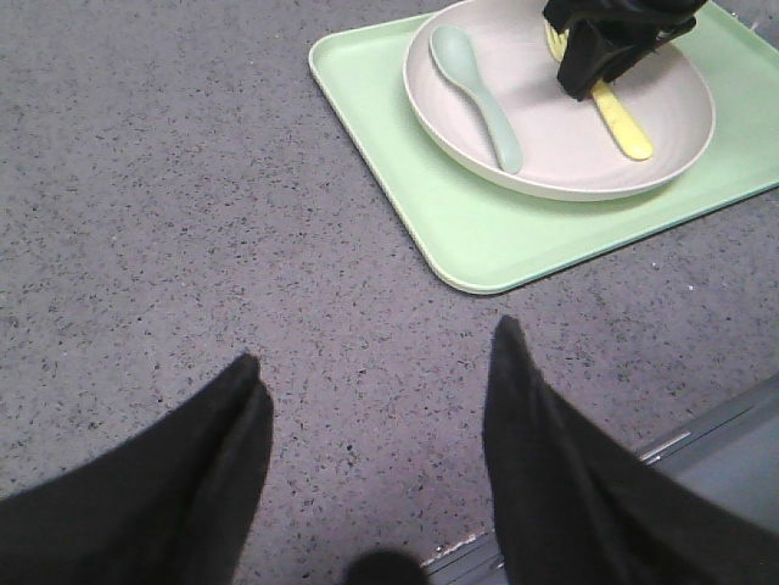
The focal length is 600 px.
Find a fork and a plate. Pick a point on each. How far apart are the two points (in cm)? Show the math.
Fork: at (634, 143), depth ~ 43.0 cm
Plate: at (575, 163), depth ~ 42.1 cm
Difference across the image ~ 4.8 cm
Depth difference = 43.0 - 42.1 = 0.9 cm
Total distance = sqrt(difference across the image**2 + depth difference**2) = sqrt(4.8**2 + 0.9**2) = 4.9 cm
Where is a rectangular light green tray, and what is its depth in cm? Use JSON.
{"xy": [491, 238], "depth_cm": 38.0}
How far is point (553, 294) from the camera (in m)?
0.36
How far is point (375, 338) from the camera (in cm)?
33.5
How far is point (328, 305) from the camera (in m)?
0.35
